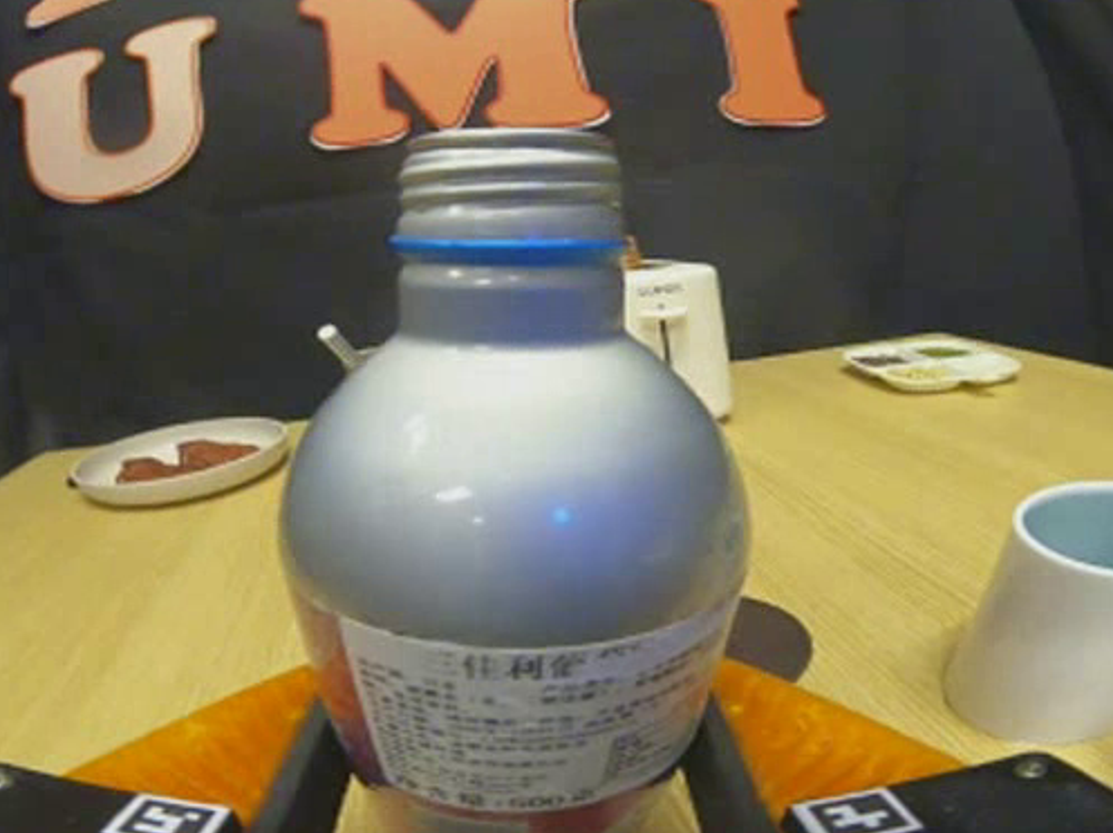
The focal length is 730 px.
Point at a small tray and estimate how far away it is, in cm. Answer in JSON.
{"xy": [968, 359], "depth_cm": 54.7}
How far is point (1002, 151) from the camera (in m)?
0.638
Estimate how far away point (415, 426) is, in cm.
8.2
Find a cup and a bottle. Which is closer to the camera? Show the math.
Cup: pixel (1096, 543), depth ≈ 15.3 cm
Bottle: pixel (509, 520), depth ≈ 7.6 cm
Compare the depths: 7.6 < 15.3
Closer to the camera: bottle
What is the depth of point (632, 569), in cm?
7.7
